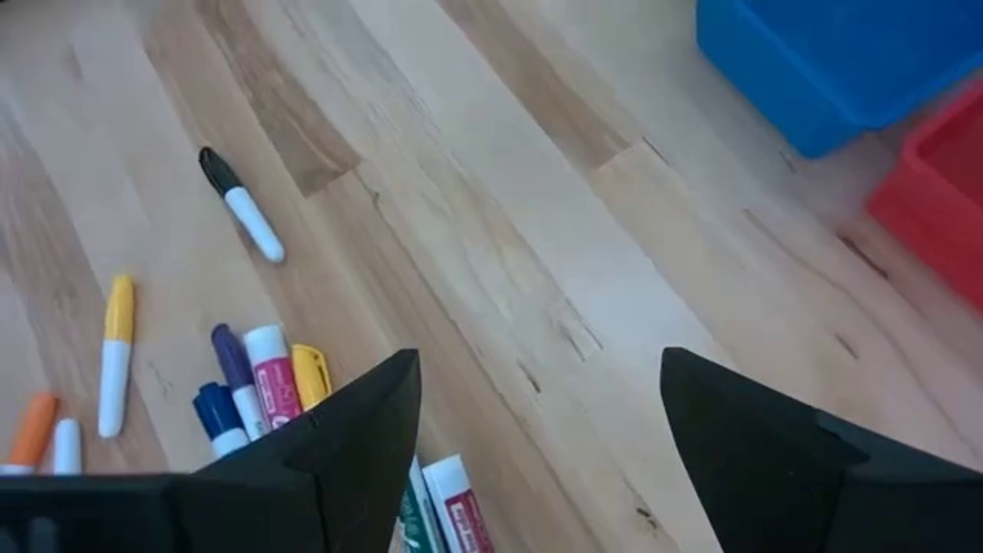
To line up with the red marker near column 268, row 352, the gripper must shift left.
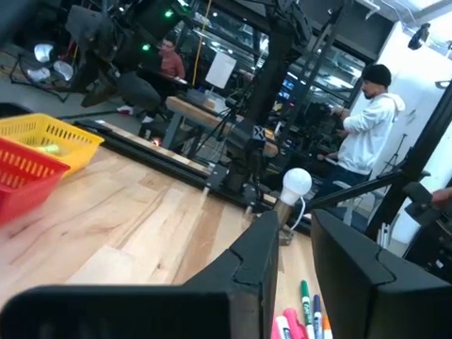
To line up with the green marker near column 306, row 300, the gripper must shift right.
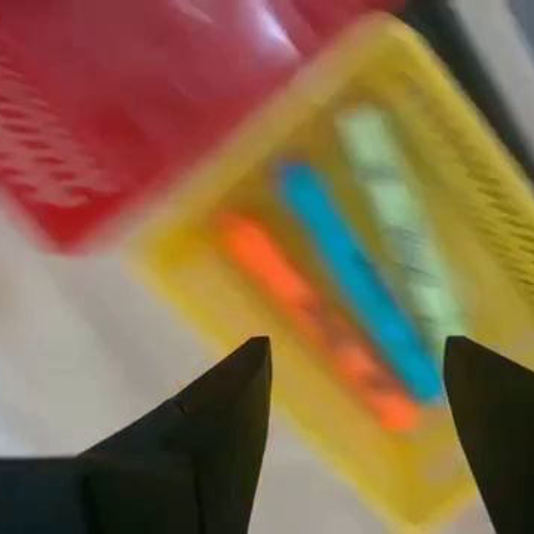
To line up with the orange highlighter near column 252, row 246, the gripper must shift left.
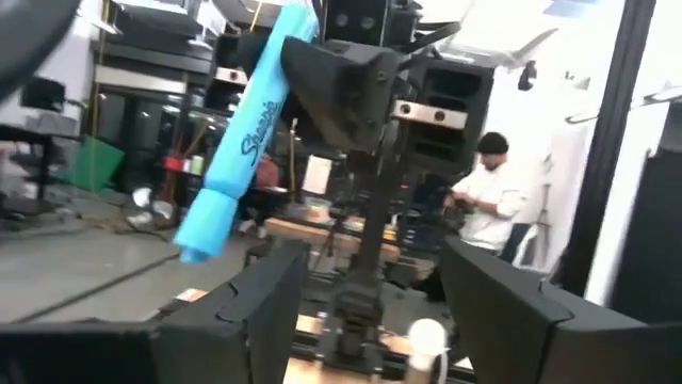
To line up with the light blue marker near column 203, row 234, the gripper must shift left.
